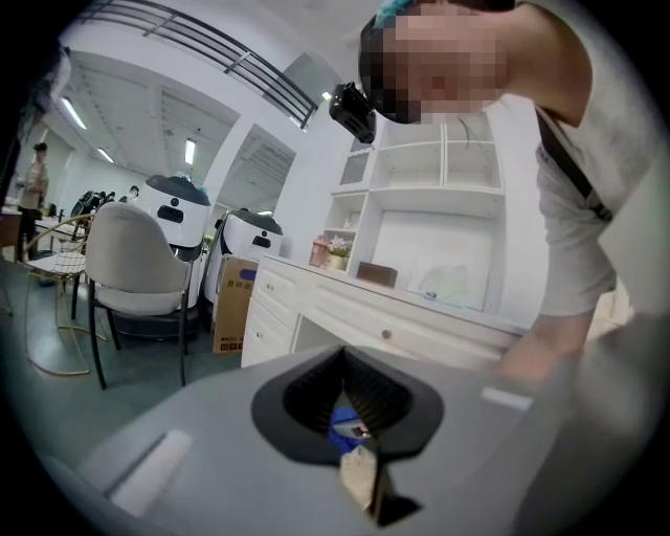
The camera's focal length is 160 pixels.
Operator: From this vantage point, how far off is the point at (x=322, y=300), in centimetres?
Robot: 45.1 centimetres
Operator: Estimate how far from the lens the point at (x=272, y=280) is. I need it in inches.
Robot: 25.0 inches
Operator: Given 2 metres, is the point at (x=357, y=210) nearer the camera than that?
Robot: yes
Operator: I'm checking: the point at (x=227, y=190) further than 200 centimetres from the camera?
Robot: yes
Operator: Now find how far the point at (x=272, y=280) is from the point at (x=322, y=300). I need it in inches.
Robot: 11.8 inches
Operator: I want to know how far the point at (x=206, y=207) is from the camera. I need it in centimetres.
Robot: 86.1 centimetres
